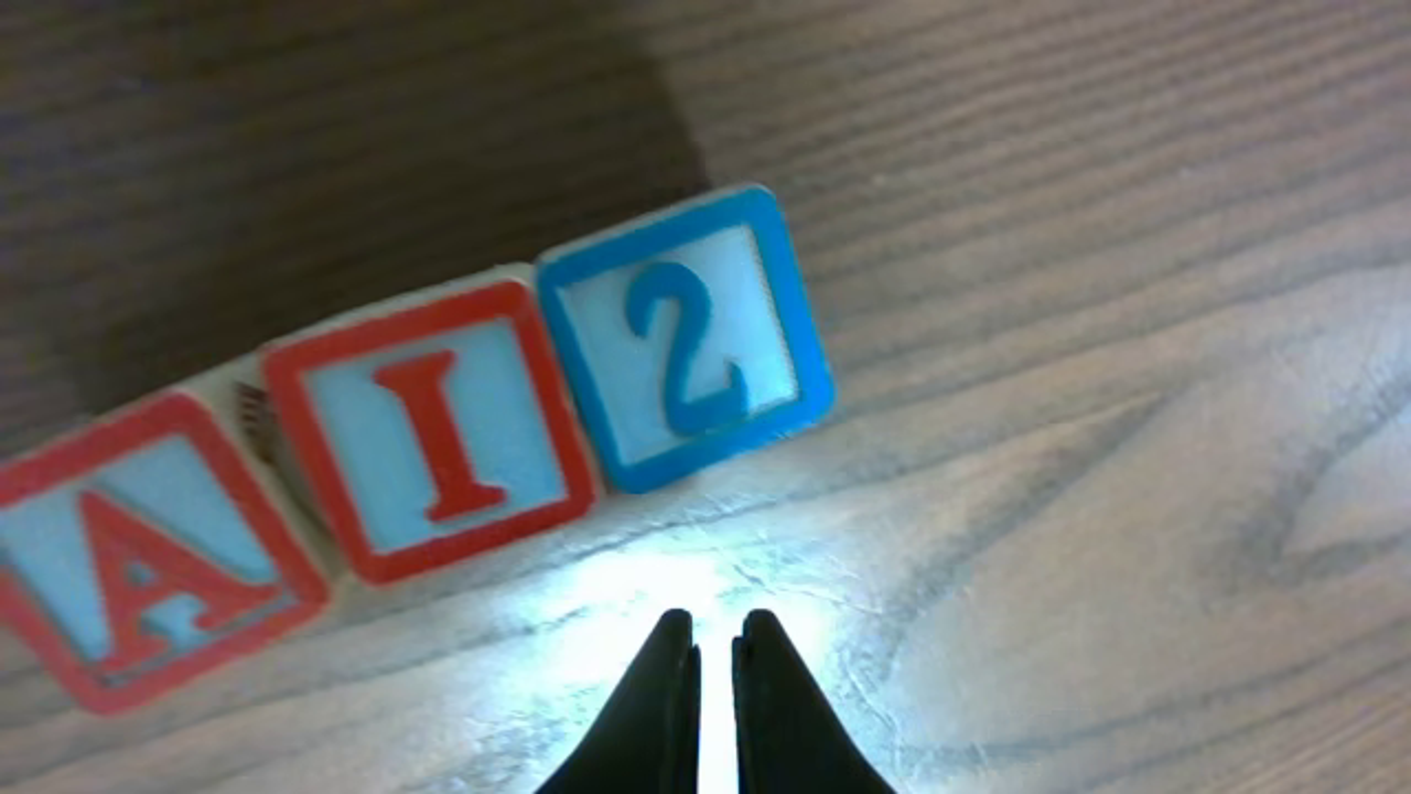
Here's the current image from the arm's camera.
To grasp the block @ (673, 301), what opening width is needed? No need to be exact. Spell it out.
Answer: One inch
